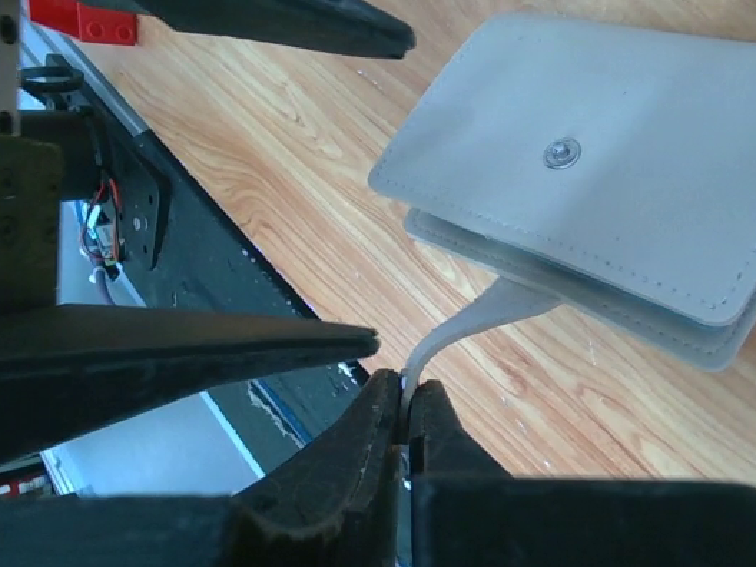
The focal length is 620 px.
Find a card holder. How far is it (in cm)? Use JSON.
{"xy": [614, 158], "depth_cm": 13.7}
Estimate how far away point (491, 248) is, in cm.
15.7
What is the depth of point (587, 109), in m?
0.146
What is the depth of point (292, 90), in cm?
28.5
